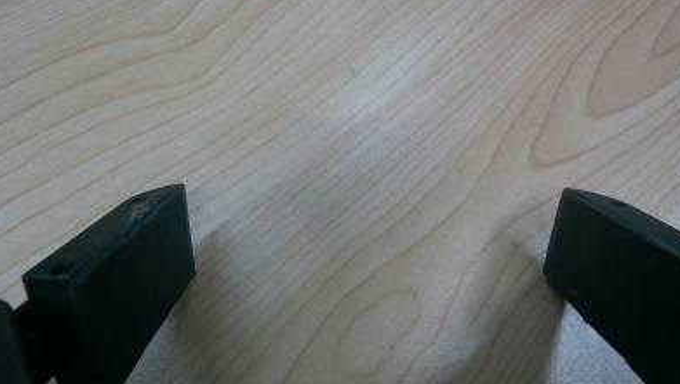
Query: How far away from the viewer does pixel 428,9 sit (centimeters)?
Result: 14 cm
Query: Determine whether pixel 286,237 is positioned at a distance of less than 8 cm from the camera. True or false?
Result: False
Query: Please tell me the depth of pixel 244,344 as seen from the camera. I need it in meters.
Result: 0.09 m
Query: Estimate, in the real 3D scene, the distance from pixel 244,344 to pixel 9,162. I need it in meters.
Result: 0.09 m
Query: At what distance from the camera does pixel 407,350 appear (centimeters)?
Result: 9 cm
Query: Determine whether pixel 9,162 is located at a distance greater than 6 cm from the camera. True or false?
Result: True
